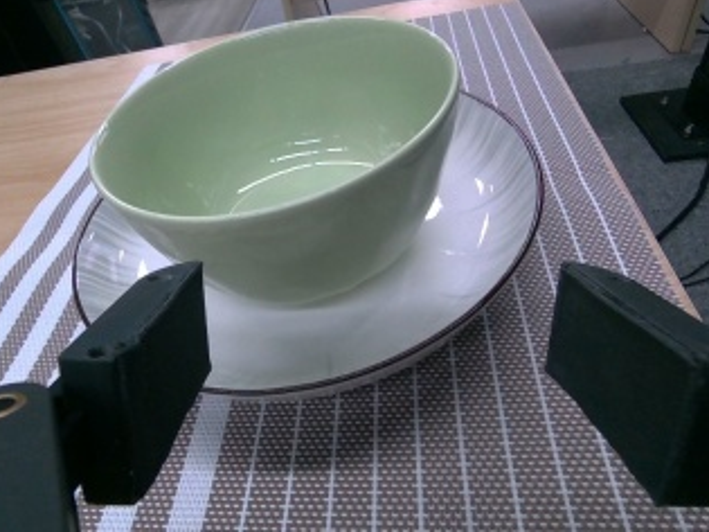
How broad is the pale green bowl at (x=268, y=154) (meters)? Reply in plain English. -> The pale green bowl at (x=268, y=154) measures 0.111 m across.
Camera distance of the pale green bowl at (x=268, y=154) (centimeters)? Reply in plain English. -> The pale green bowl at (x=268, y=154) appears at a camera distance of 22.0 cm.
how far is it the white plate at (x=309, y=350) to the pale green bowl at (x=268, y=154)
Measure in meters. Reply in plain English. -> The white plate at (x=309, y=350) and the pale green bowl at (x=268, y=154) sit about 0.097 m from each other.
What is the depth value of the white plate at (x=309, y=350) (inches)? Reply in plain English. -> Measured from the camera, the white plate at (x=309, y=350) is 6.6 in away.
